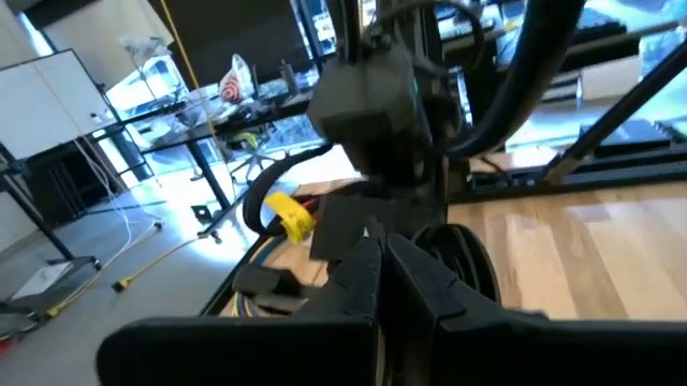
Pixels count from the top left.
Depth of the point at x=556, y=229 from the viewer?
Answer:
approx. 48.0 cm
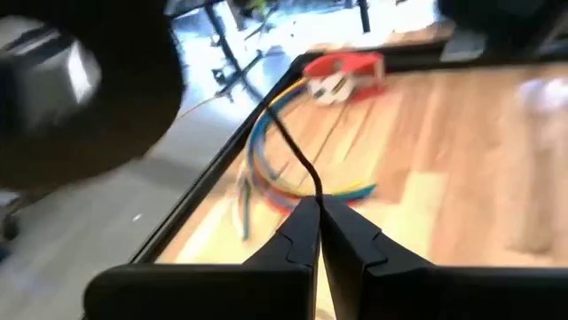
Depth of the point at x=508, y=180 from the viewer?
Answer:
approx. 29.2 cm
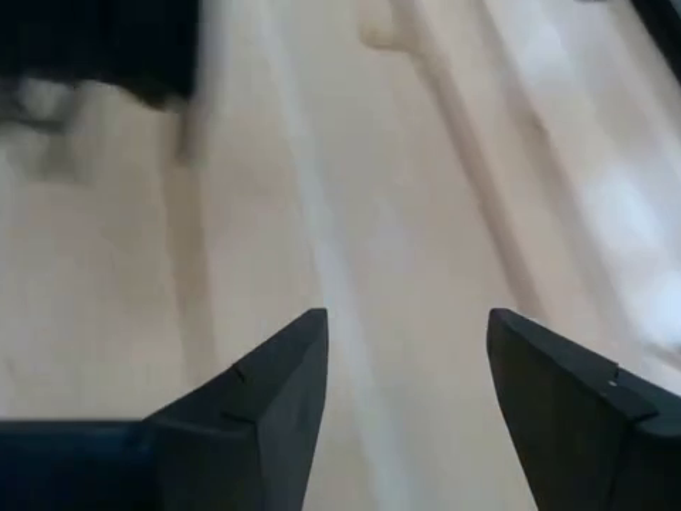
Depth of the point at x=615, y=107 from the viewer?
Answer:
approx. 24.9 cm
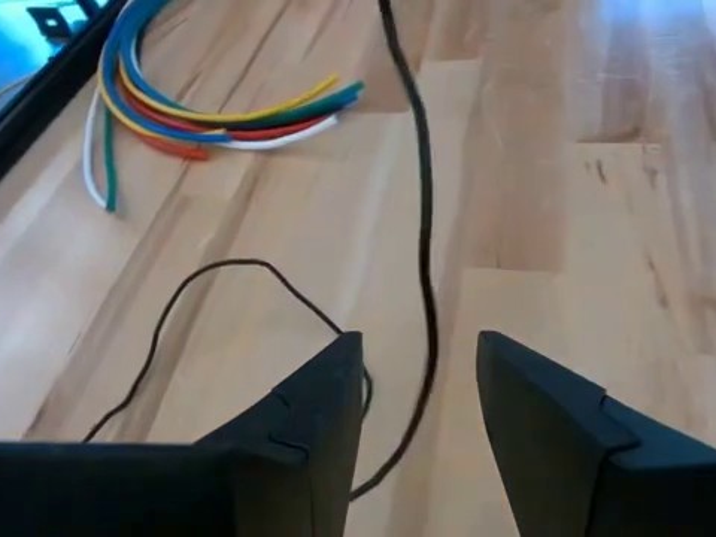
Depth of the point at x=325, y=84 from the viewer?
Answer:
approx. 30.2 cm
